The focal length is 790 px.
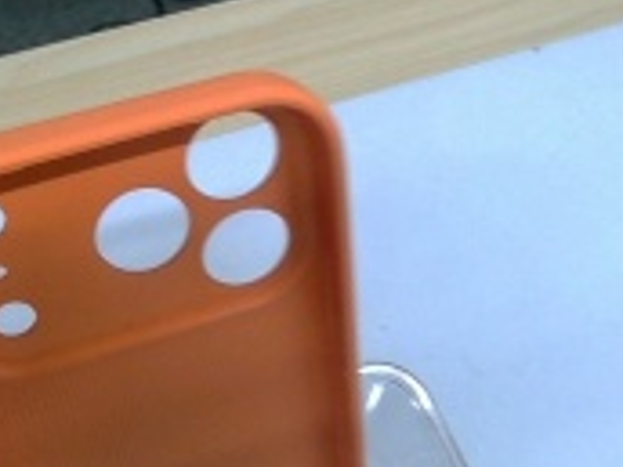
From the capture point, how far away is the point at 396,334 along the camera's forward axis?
262 mm

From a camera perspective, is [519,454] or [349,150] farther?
[349,150]

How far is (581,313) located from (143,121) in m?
0.20

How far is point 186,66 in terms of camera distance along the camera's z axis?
0.35 metres

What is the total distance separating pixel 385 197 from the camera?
29.3 cm

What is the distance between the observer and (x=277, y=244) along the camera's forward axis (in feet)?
0.90

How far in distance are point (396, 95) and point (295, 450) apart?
0.19m

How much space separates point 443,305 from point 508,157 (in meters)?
0.07

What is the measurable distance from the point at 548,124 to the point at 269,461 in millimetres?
205

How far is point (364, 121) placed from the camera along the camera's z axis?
0.31m

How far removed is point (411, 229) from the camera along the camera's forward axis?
0.937 feet

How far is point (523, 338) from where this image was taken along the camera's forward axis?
26.5 centimetres

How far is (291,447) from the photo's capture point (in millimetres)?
165

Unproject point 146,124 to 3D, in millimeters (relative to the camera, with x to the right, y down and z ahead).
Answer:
(-25, -16, 116)

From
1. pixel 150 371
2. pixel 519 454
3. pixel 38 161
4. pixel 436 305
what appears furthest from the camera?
pixel 436 305

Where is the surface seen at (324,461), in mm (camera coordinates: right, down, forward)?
(2, 48, 170)

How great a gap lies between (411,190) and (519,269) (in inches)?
1.84

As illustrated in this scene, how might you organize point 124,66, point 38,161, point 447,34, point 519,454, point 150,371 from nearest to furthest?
1. point 38,161
2. point 150,371
3. point 519,454
4. point 124,66
5. point 447,34

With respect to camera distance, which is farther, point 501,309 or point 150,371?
point 501,309

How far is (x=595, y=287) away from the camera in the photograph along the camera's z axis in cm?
27.9

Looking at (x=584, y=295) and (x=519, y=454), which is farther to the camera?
(x=584, y=295)

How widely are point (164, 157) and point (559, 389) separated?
17.7 centimetres

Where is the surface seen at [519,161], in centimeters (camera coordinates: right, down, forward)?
(7.7, -2.8, 30.8)
